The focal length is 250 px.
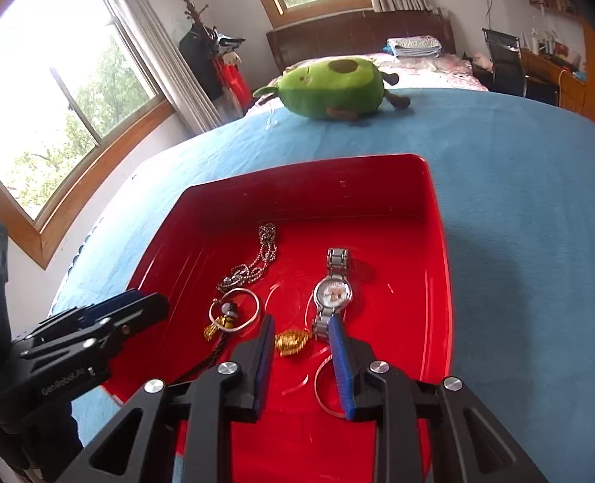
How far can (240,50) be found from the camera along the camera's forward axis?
1936 mm

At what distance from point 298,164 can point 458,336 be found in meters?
0.18

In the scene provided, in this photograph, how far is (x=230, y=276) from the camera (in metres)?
0.24

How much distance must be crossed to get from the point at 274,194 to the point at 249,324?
0.12 metres

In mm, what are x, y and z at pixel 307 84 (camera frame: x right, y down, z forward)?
(15, -254, 339)

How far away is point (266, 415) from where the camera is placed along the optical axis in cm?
14.5

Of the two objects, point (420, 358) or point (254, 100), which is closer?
point (420, 358)

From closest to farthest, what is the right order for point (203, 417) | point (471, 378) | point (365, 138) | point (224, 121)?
point (203, 417) → point (471, 378) → point (365, 138) → point (224, 121)

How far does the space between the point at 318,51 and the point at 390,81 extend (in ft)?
7.05

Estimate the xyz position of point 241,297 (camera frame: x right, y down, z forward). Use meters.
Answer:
(-0.052, 0.051, 0.220)

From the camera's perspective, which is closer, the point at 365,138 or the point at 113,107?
the point at 365,138

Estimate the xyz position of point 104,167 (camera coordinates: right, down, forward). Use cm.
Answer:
(-115.6, -46.7, 110.7)

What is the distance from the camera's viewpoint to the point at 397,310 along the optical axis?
0.545ft

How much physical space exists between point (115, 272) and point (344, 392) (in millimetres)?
428

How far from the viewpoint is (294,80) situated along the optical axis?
0.35 metres

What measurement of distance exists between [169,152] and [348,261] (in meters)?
0.70

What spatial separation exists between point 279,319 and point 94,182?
4.951 feet

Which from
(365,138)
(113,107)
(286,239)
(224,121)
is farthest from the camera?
(224,121)

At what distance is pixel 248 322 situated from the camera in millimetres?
197

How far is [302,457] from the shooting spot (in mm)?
118

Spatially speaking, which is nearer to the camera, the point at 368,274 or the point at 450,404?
the point at 450,404

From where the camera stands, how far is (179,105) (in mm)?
1493

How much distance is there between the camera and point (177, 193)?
1.377 ft
